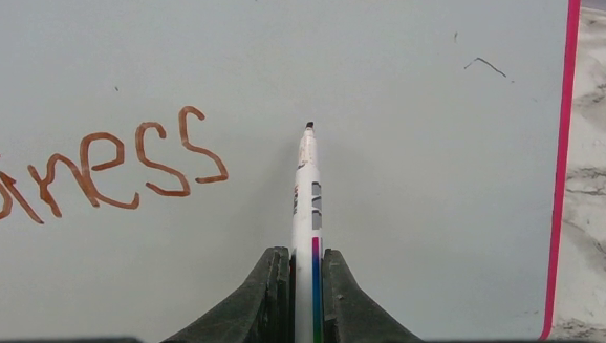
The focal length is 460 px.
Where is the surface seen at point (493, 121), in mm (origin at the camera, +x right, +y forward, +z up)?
(98, 230, 26)

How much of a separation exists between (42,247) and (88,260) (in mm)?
22

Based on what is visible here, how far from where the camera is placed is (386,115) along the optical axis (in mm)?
221

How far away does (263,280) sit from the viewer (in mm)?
113

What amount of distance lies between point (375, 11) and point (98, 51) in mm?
119

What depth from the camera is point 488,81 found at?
8.71 inches

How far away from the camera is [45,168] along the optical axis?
212mm

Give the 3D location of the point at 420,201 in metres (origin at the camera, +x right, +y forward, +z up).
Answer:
(0.064, 0.243, -0.017)

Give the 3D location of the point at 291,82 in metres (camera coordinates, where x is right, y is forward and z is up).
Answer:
(-0.005, 0.210, 0.040)

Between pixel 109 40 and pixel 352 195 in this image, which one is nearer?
pixel 109 40

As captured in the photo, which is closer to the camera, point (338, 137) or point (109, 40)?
point (109, 40)

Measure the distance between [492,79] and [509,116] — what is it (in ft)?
0.08

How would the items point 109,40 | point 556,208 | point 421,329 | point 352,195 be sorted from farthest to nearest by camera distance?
1. point 421,329
2. point 556,208
3. point 352,195
4. point 109,40

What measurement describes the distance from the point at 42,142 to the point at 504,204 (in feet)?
0.77

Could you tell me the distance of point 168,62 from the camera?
201 millimetres

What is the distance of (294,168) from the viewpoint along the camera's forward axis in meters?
0.23

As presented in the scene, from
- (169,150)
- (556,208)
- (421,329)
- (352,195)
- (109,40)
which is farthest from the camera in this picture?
(421,329)

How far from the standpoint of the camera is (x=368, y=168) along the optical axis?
0.758 feet

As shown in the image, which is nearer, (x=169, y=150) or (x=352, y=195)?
(x=169, y=150)

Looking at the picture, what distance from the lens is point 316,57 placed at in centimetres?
20.7

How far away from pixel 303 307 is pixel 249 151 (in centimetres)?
11.4

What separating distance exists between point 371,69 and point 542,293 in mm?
190

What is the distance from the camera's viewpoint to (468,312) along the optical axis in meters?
0.28
